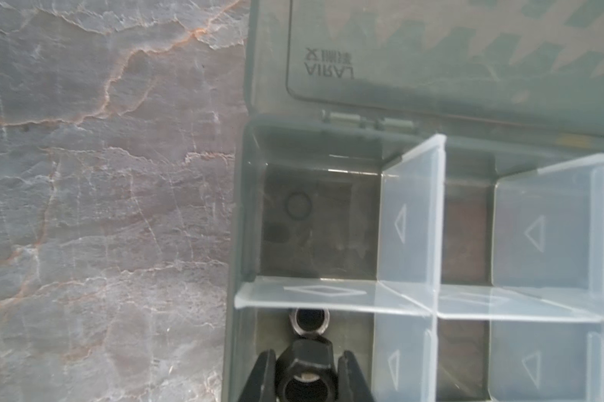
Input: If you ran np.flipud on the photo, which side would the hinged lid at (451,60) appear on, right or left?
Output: right
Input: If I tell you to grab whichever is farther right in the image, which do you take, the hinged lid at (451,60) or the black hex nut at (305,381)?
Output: the hinged lid
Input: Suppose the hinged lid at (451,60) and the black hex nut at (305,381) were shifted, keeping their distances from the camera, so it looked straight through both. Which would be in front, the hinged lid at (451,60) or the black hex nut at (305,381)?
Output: the black hex nut
